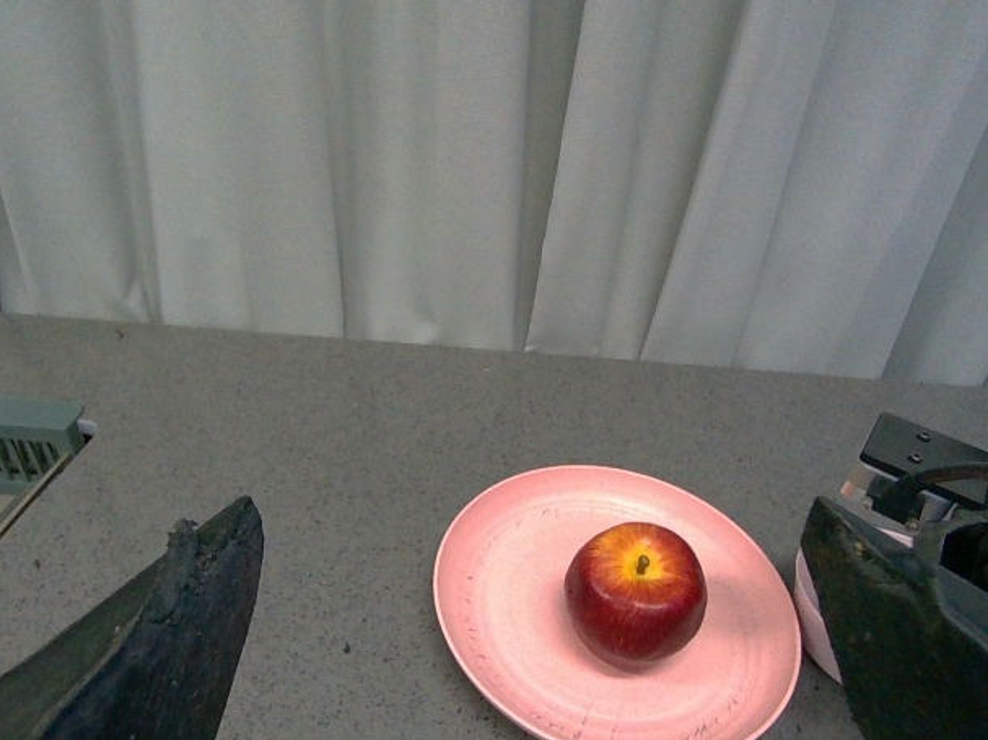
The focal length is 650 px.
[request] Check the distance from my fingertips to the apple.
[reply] about 11.1 inches
